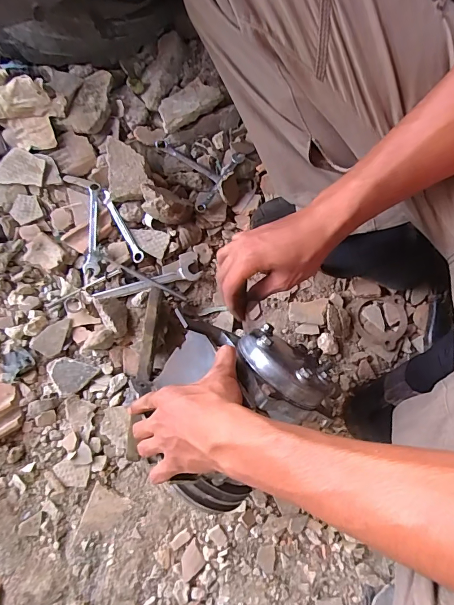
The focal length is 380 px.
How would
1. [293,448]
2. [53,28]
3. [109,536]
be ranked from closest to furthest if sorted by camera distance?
[293,448]
[109,536]
[53,28]

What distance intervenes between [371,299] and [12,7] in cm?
58.8

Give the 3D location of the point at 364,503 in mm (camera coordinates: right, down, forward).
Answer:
(81, 118, 220)

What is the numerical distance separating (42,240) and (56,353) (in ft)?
0.59

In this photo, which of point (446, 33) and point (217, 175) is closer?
point (446, 33)

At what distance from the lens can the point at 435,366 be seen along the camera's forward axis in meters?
0.48

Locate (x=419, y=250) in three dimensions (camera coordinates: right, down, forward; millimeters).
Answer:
(252, -68, 492)

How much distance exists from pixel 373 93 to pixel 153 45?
0.49 m

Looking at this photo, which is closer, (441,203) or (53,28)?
(441,203)

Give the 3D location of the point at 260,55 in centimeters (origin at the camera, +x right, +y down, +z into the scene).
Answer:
(3.2, -24.0, 36.5)

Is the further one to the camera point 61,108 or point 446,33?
point 61,108

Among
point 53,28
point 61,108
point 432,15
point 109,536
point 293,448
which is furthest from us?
point 61,108

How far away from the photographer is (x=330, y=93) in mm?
363

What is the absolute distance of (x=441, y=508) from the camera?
0.643 ft

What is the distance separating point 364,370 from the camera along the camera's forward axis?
55.8 cm

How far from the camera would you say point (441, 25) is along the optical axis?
33.7 centimetres

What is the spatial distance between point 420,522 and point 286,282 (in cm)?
22.8

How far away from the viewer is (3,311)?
1.914 ft

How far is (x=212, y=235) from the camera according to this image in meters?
0.62

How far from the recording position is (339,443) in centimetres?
24.8

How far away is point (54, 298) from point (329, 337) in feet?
1.38

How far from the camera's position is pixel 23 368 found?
54.9cm

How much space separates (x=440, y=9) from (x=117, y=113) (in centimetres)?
48.7
